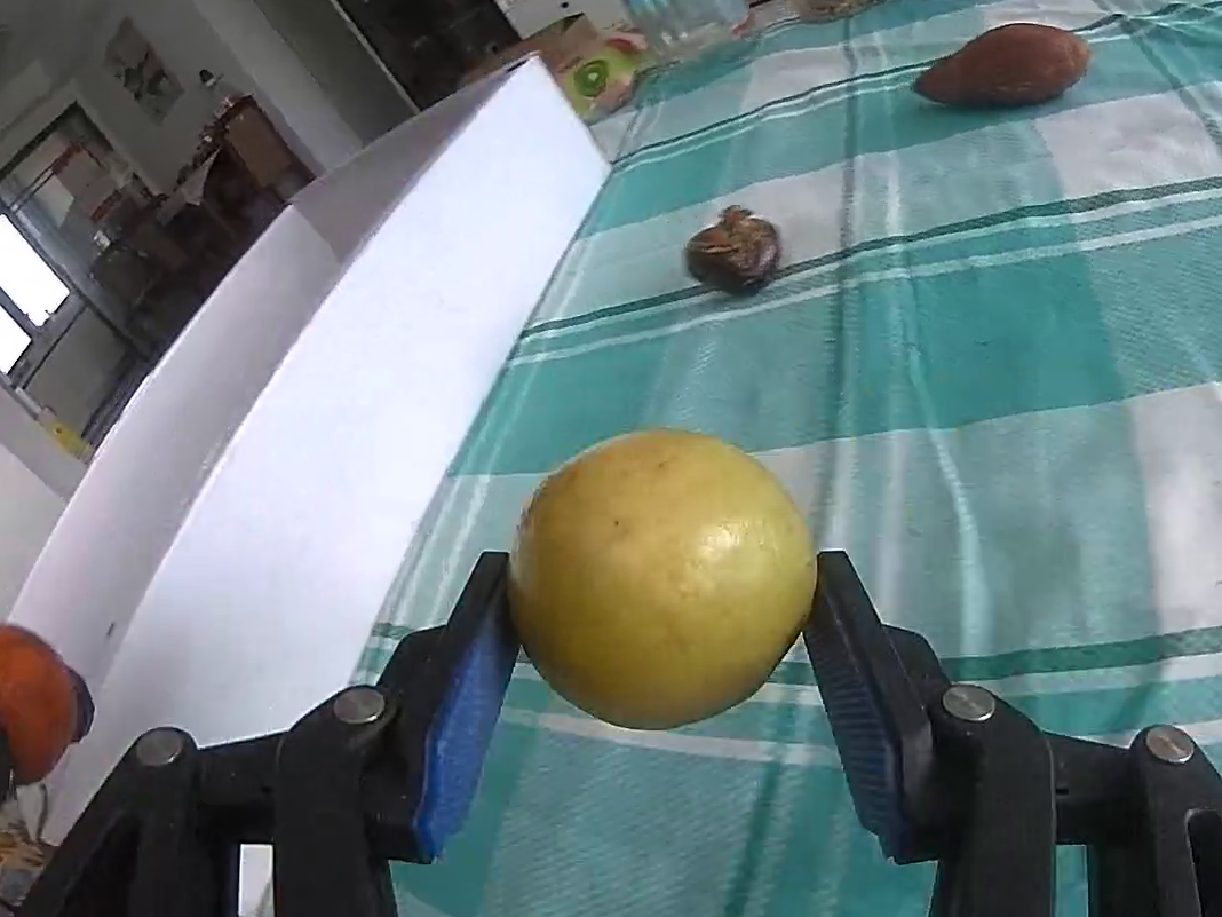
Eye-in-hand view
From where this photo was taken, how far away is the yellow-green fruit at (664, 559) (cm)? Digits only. 8.9
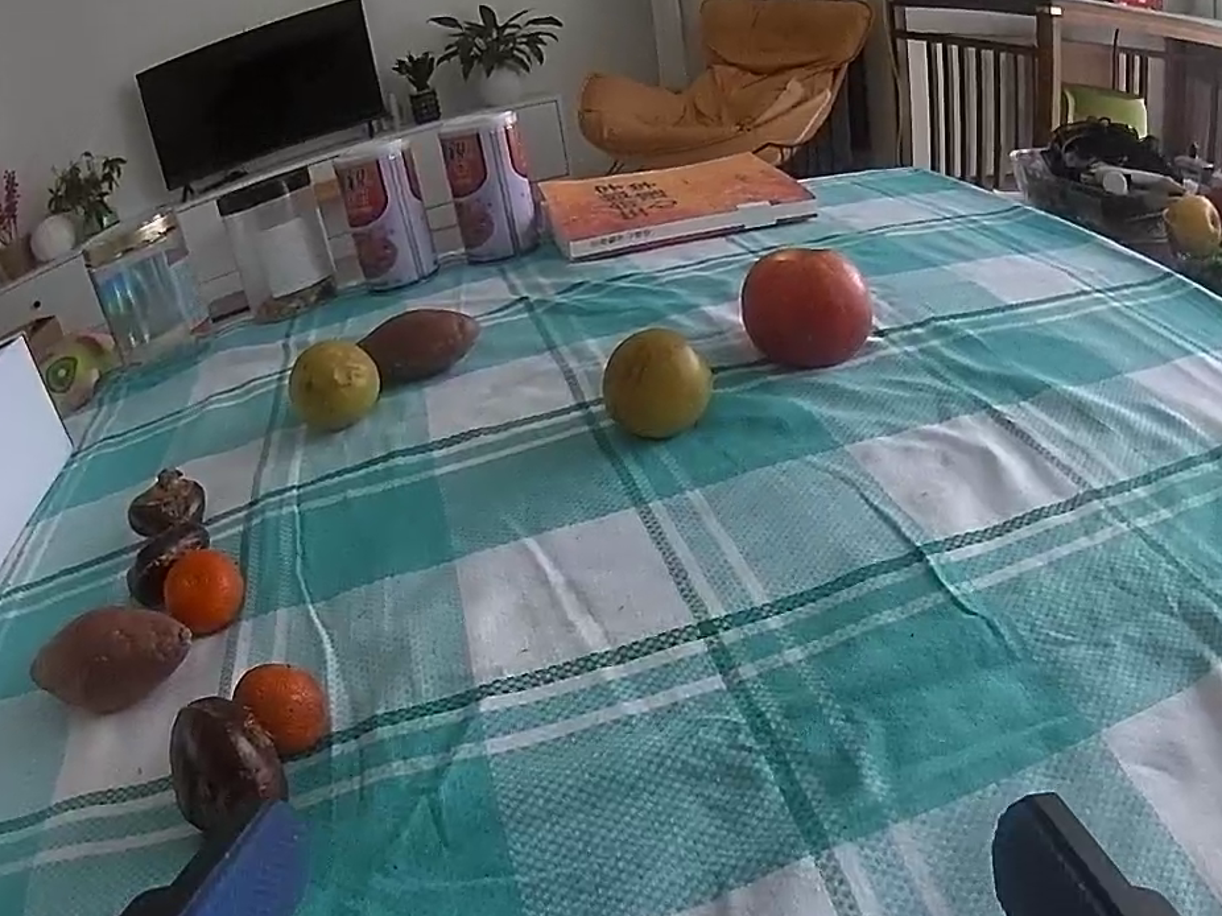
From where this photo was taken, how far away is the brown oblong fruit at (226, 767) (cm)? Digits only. 20.4
